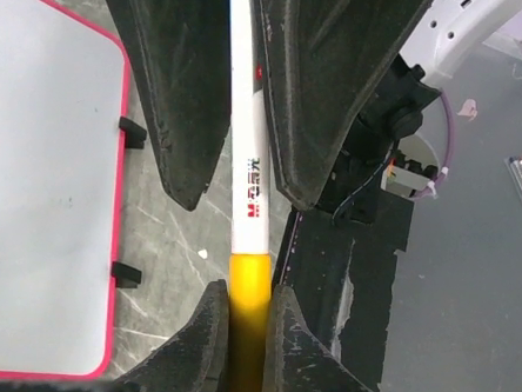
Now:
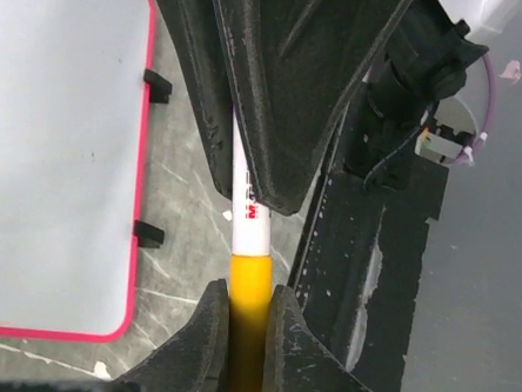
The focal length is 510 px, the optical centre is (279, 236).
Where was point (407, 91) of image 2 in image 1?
[369, 130]
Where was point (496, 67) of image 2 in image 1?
[454, 106]
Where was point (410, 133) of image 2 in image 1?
[374, 170]
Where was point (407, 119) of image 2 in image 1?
[371, 157]
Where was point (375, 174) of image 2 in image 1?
[343, 210]
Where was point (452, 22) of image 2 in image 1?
[408, 67]
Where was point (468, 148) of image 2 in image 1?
[431, 182]
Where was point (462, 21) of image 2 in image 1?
[418, 66]
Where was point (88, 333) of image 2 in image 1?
[67, 373]
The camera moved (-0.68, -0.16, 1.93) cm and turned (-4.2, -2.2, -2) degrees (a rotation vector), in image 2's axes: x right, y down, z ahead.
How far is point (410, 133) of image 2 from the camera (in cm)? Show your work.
Match in image 1: (374, 170)
Lens distortion: small
With the camera's turn undone = (374, 170) rotated by (4.2, 2.2, 2) degrees = (399, 135)
Shift in x = 399 - 410 = -11 px
Pixels from centre = 399 - 279 = 120 px
Depth = (focal length * move right - pixels from centre * move ahead) / shift = (510 * (-0.68) - 120 * 1.93) / (-11) = (-346.8 - 231.6) / (-11) = -578.4 / (-11) = 52.6 cm
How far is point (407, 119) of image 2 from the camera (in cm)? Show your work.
Match in image 1: (371, 157)
Lens distortion: small
With the camera's turn undone = (371, 157) rotated by (4.2, 2.2, 2) degrees = (396, 121)
Shift in x = 396 - 407 = -11 px
Pixels from centre = 396 - 279 = 117 px
Depth = (focal length * move right - pixels from centre * move ahead) / shift = (510 * (-0.68) - 117 * 1.93) / (-11) = (-346.8 - 225.81) / (-11) = -572.61 / (-11) = 52.1 cm
